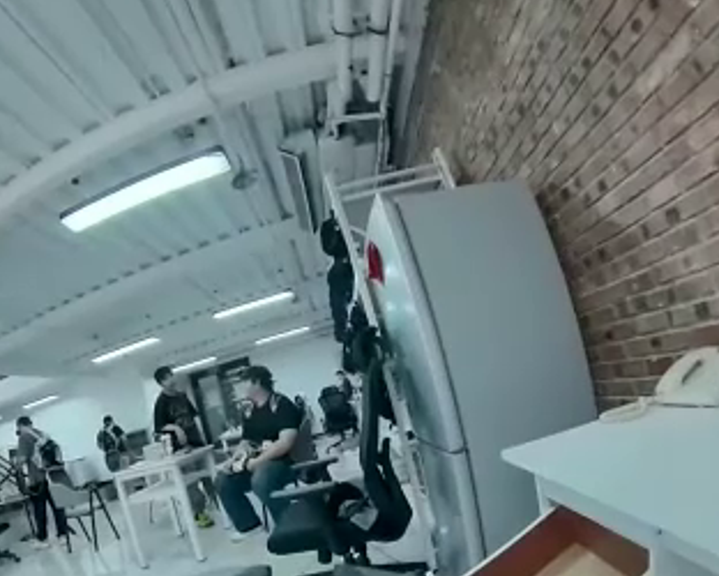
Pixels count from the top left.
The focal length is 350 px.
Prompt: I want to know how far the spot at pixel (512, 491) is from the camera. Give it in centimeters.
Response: It's 91 centimeters away.

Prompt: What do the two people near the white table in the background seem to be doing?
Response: Possibly chatting

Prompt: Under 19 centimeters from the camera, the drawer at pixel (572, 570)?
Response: no

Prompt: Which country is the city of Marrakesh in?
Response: Morocco

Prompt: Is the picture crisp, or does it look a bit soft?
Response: It looks rather soft and blurry, with little fine detail.

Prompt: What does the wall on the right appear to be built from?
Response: It appears to be built from bricks.

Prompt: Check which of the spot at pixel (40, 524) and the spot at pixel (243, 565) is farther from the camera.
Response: The spot at pixel (40, 524) is farther.

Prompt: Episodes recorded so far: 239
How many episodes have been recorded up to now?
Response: 239 episodes

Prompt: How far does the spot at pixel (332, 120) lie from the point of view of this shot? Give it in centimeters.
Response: Depth: 221 centimeters.

